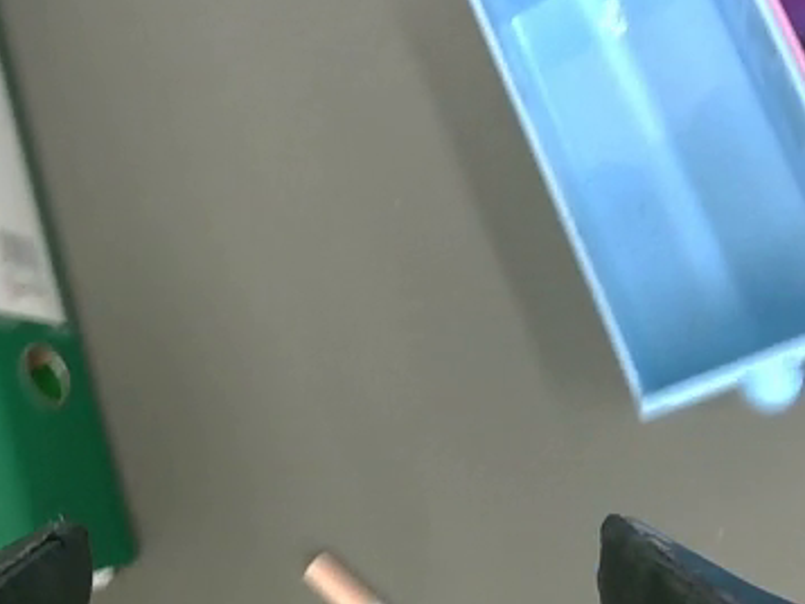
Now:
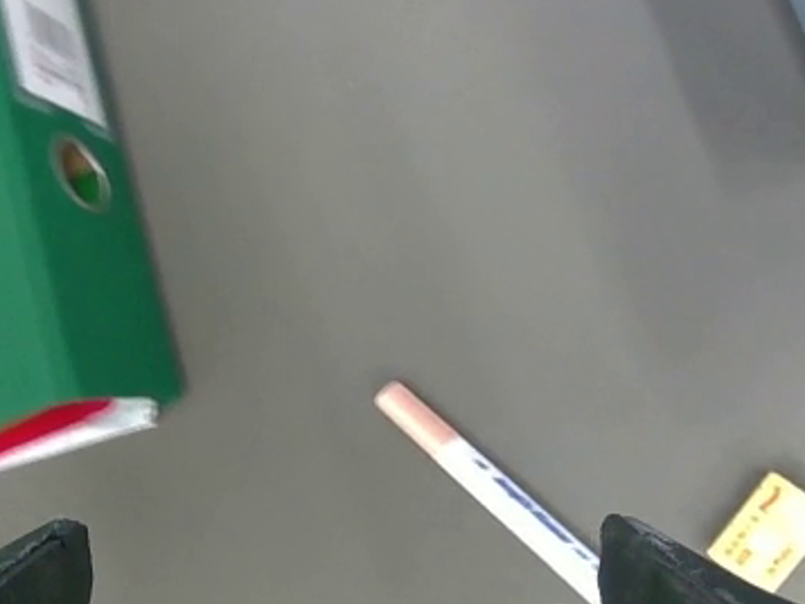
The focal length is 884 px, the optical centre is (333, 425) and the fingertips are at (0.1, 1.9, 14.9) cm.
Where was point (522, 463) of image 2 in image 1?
out of view
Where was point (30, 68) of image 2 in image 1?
[1, 290]
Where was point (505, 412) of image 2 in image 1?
[412, 586]
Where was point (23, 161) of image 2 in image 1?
out of view
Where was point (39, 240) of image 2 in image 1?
[8, 432]
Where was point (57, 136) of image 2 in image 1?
[26, 346]
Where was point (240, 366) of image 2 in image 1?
[188, 536]
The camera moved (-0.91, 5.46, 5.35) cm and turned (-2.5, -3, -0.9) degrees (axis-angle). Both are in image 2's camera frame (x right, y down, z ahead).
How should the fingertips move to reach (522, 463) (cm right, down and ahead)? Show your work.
In image 1: out of view, so can't triangulate
Estimated depth: about 30.7 cm
Right of the camera = (x - centre x) * depth / focal length = (522 - 333) * 30.7 / 884 = 6.6 cm
Down from the camera = (y - centre y) * depth / focal length = (463 - 425) * 30.7 / 884 = 1.3 cm
Offset = (right, down, depth) - fingertips = (6.6, 1.3, 30.7) - (0.1, 1.9, 14.9) = (6.5, -0.6, 15.8) cm
Between the fingers? no
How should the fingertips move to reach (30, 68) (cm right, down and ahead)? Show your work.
In image 1: (1, 290)
Lens distortion: small
Corrected for the turn = (1, 290) rotated by (2.5, 3, 0.9) degrees = (53, 248)
Parallax in y = 248 - 68 = 180 px
Pixels from centre = 248 - 425 = -177 px
Depth = (focal length * move down - pixels from centre * move ahead) / parallax = (884 * 5.46 - (-177) * 5.35) / 180 = (4826.64 - (-946.95)) / 180 = 5773.59 / 180 = 32.1 cm
Right of the camera: about -11.1 cm
Down from the camera: about -13.1 cm
Offset = (right, down, depth) - fingertips = (-11.1, -13.1, 32.1) - (0.1, 1.9, 14.9) = (-11.2, -15.0, 17.2) cm
Between the fingers? no
